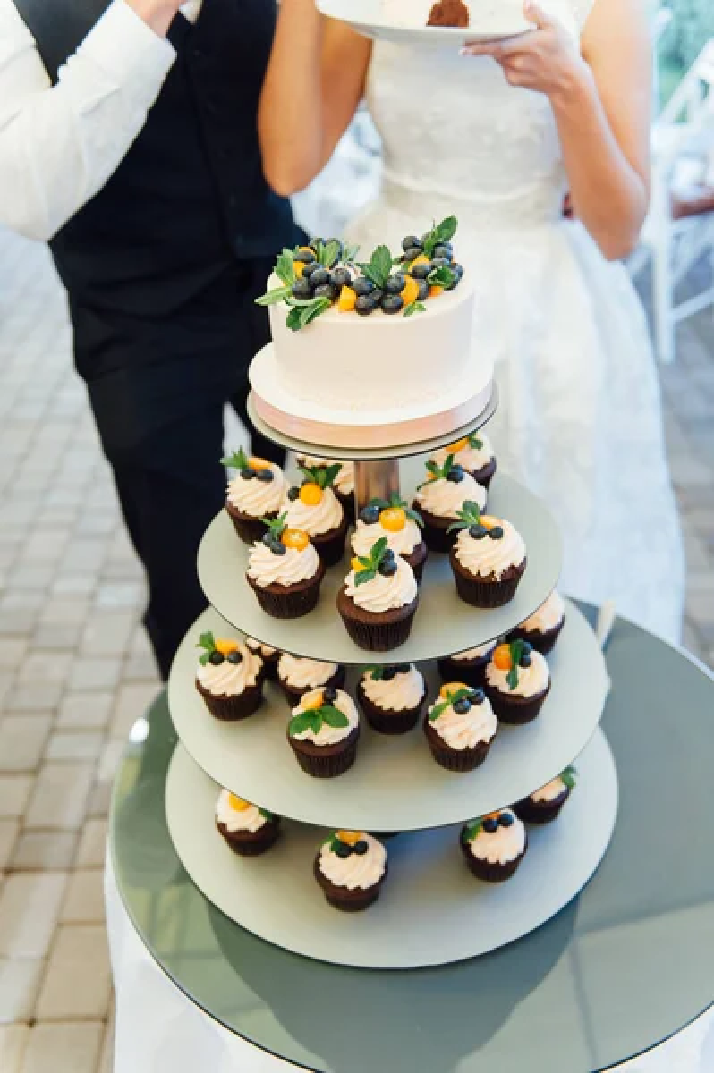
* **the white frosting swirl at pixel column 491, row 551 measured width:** 0.2ft
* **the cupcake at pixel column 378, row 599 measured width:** 0.2ft
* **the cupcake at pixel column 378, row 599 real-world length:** 0.3ft
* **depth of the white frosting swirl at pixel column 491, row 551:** 4.3ft
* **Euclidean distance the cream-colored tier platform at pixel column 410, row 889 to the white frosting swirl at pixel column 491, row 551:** 1.3ft
